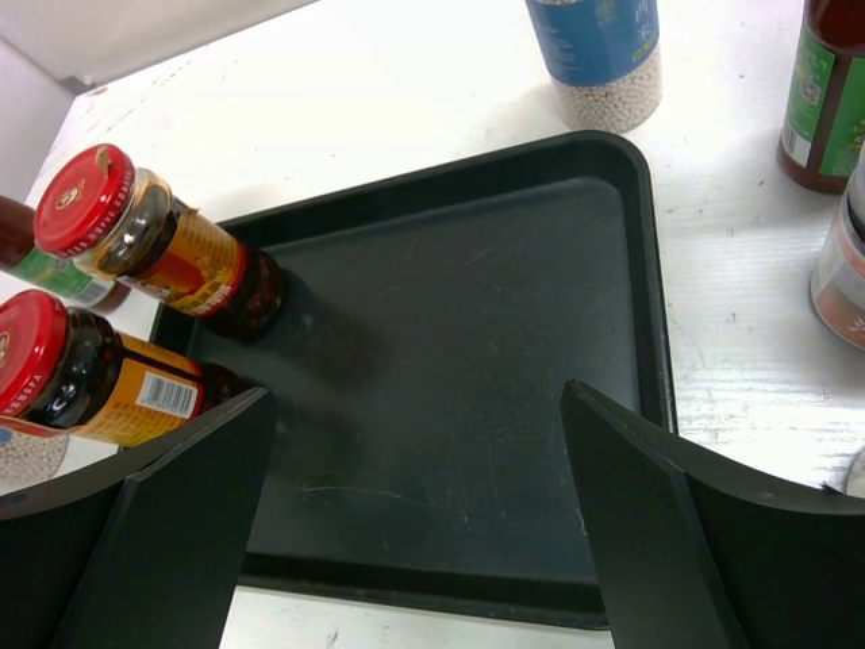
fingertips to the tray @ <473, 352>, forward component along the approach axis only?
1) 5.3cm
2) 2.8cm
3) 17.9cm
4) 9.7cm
4) 9.7cm

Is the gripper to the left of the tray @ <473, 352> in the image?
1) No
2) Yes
2) Yes

